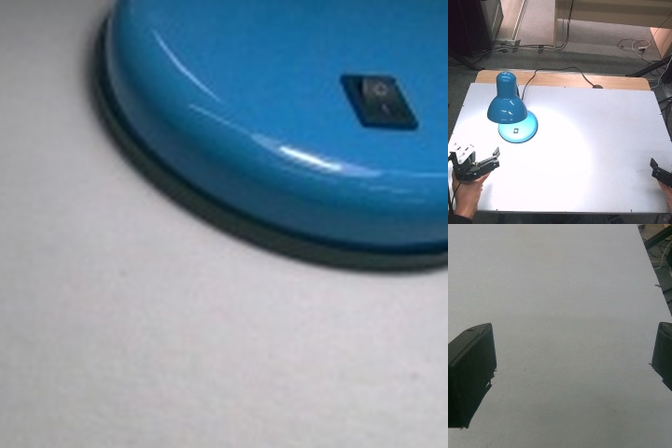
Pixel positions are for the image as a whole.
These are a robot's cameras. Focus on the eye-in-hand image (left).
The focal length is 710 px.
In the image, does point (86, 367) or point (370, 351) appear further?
point (370, 351)

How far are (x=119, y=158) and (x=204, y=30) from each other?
45 mm

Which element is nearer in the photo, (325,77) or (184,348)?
(184,348)

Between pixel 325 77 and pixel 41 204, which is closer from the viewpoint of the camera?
pixel 41 204

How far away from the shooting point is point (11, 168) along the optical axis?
187mm

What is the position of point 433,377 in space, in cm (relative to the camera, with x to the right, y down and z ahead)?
(4.7, 3.6, 17.5)

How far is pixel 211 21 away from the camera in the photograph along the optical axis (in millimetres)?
214

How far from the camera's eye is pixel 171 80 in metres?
0.193

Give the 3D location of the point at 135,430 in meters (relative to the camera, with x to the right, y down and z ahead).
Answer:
(-0.019, 0.043, 0.146)

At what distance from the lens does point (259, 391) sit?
16.1 cm

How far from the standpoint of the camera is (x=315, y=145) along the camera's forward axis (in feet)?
0.612

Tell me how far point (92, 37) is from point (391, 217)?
0.116m

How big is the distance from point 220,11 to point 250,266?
8.2 centimetres

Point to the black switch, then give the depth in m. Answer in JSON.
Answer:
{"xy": [381, 99], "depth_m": 0.201}

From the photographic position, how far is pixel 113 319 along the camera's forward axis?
6.43 inches

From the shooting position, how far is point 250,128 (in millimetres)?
185

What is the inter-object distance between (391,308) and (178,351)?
0.188 ft

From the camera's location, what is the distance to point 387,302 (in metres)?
0.187
